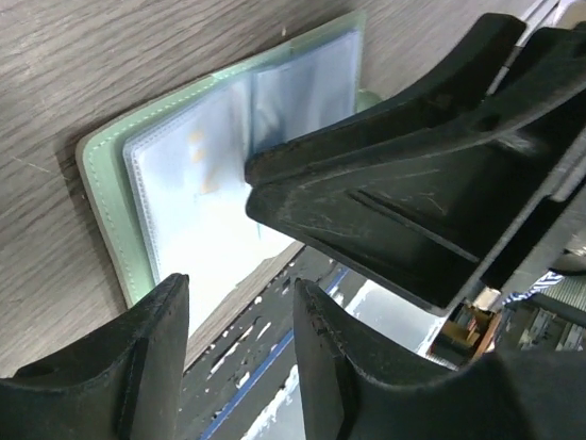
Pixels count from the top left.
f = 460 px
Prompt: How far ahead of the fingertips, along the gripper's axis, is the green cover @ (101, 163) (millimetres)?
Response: approximately 17 mm

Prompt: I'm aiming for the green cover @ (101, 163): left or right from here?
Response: left

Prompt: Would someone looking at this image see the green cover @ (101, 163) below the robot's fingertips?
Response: no

